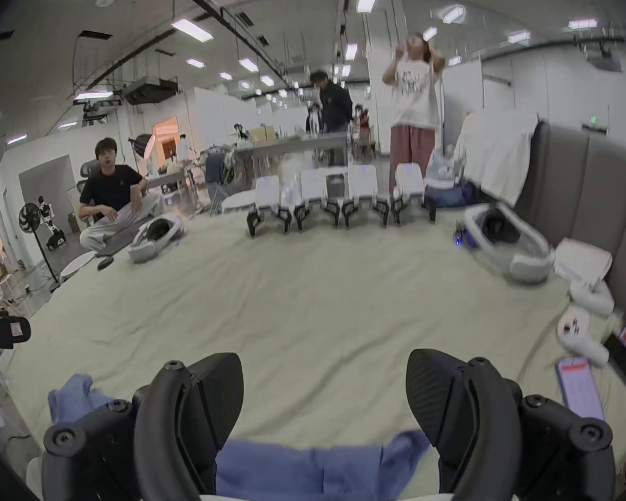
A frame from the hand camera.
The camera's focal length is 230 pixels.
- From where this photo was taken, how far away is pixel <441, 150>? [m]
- 1.24 metres
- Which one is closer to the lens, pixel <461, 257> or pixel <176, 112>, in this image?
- pixel <461, 257>
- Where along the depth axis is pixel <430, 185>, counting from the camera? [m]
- 1.27 metres
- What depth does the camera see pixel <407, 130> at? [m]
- 1.47 metres
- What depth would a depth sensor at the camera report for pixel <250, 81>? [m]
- 6.51 metres
